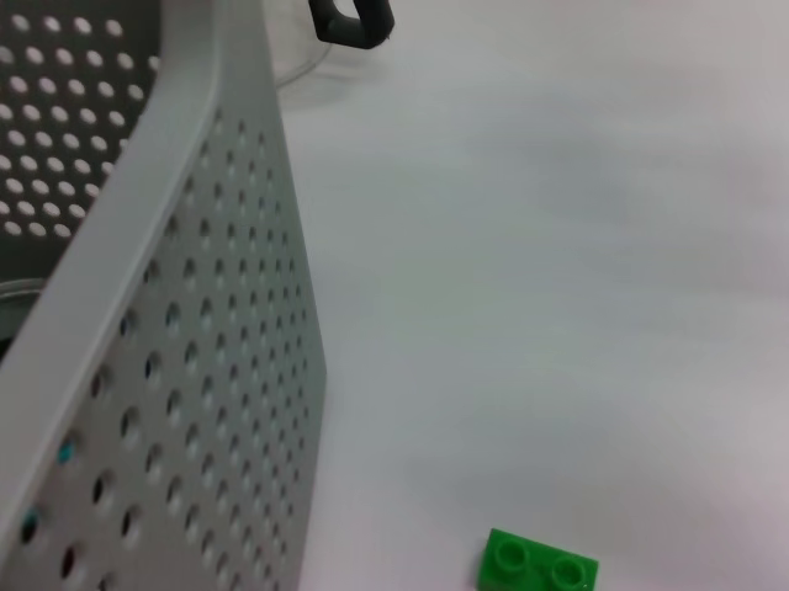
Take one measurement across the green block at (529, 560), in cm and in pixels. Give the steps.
True size ~ 3.2 cm
Opposite edges: (480, 560), (594, 560)
Size in pixels = 594 - 480 = 114 px
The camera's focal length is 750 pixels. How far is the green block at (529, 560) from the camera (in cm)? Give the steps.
Distance = focal length * true size / size in pixels = 750 * 3.2 / 114 = 21.1 cm
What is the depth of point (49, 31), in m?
0.217
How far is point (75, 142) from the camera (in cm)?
24.5
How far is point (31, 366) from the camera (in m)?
0.081
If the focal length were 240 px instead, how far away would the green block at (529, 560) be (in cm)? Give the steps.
Distance = focal length * true size / size in pixels = 240 * 3.2 / 114 = 6.7 cm
